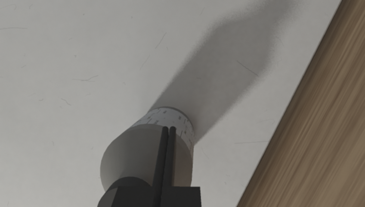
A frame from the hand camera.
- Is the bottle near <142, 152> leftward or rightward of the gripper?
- left
